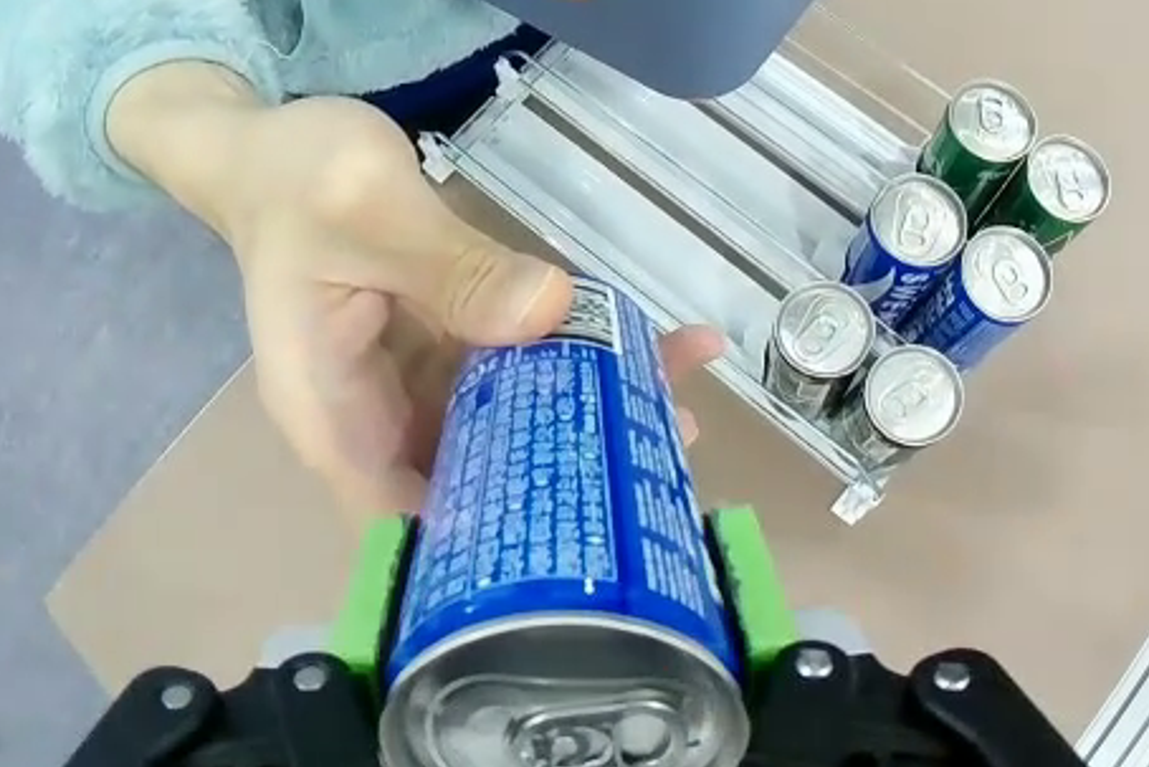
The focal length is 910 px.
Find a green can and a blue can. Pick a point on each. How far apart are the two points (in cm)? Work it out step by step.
Green can: pixel (980, 140), depth ≈ 46.0 cm
Blue can: pixel (907, 241), depth ≈ 44.9 cm
Gap in the image plane ≈ 7.5 cm
Depth gap = 46.0 − 44.9 = 1.1 cm
Distance = √(gap in the image plane² + depth gap²) = √(7.5² + 1.1²) = 7.6 cm
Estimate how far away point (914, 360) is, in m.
0.441
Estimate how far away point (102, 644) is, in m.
0.557
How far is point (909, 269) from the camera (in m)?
0.451
